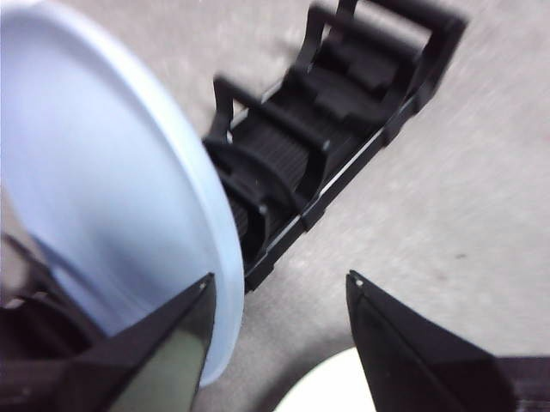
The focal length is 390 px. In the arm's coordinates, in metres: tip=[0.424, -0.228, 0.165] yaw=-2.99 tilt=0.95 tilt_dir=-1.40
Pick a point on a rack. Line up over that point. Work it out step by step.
Rack: pixel (344, 95)
Where the gripper would land: (289, 375)
Offset right in the image ≈ 0.055 m
Offset up in the image ≈ 0.232 m
Image right, in the arm's axes = (cos(yaw), sin(yaw)) = (cos(-2.99), sin(-2.99)) = (-0.989, -0.151)
Image up, in the arm's axes = (-sin(yaw), cos(yaw)) = (0.151, -0.989)
Move = offset right · image right + offset up · image up = 0.055 · (-0.989, -0.151) + 0.232 · (0.151, -0.989) = (-0.019, -0.238) m
New position = tip + move = (0.424, -0.228) + (-0.019, -0.238) = (0.405, -0.466) m
Length of the move = √((-0.019)² + (-0.238)²) = 0.239 m
Lined up before moving (within 0.02 m)? 0.239 ≥ 0.02, so no
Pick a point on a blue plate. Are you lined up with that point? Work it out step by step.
Blue plate: pixel (95, 172)
Where the gripper would land: (289, 375)
Offset right in the image ≈ -0.105 m
Offset up in the image ≈ 0.087 m
Image right, in the arm's axes = (cos(yaw), sin(yaw)) = (cos(-2.99), sin(-2.99)) = (-0.989, -0.151)
Image up, in the arm's axes = (-sin(yaw), cos(yaw)) = (0.151, -0.989)
Move = offset right · image right + offset up · image up = -0.105 · (-0.989, -0.151) + 0.087 · (0.151, -0.989) = (0.117, -0.070) m
New position = tip + move = (0.424, -0.228) + (0.117, -0.070) = (0.541, -0.298) m
Length of the move = √(0.117² + (-0.070)²) = 0.136 m
Lined up (within 0.02 m)? 0.136 ≥ 0.02, so no
